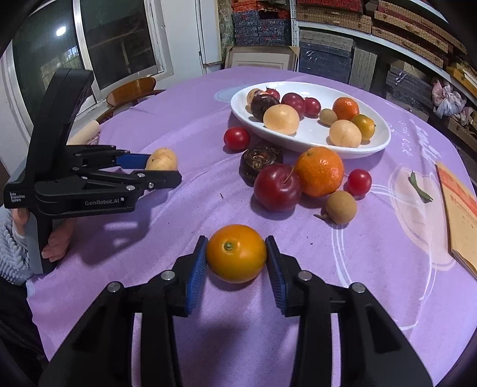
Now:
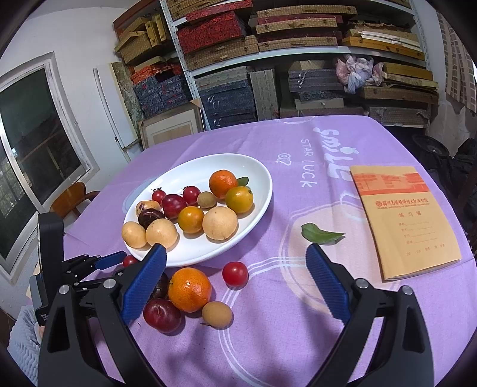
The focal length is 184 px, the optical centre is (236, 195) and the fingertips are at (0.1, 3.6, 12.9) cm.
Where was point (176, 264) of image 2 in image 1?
[310, 143]
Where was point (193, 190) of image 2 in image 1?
[316, 103]
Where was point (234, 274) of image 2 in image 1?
[361, 180]
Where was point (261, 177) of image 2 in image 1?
[378, 123]
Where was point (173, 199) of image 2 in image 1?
[296, 97]
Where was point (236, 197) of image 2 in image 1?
[364, 123]
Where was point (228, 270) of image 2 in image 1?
[355, 174]
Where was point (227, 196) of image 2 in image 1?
[354, 119]
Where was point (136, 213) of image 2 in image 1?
[248, 97]
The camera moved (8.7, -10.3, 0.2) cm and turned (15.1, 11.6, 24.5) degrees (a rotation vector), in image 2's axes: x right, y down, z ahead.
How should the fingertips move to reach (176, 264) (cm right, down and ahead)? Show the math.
In image 1: (310, 143)
Lens distortion: too large to triangulate
Depth by eye ≈ 18.4 cm
Right of the camera ≈ -6.6 cm
Down from the camera ≈ 7.6 cm
Offset = (right, down, depth) - fingertips = (-6.6, 7.6, 18.4) - (0.1, 3.6, 12.9) = (-6.7, 4.0, 5.5) cm
Between the fingers? no
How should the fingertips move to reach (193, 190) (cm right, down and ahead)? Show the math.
In image 1: (316, 103)
Lens distortion: too large to triangulate
Depth by eye ≈ 29.7 cm
Right of the camera = (x - centre x) × depth / focal length = (193 - 236) × 29.7 / 184 = -6.9 cm
Down from the camera = (y - centre y) × depth / focal length = (190 - 195) × 29.7 / 184 = -0.8 cm
Offset = (right, down, depth) - fingertips = (-6.9, -0.8, 29.7) - (0.1, 3.6, 12.9) = (-7.0, -4.4, 16.8) cm
Between the fingers? no
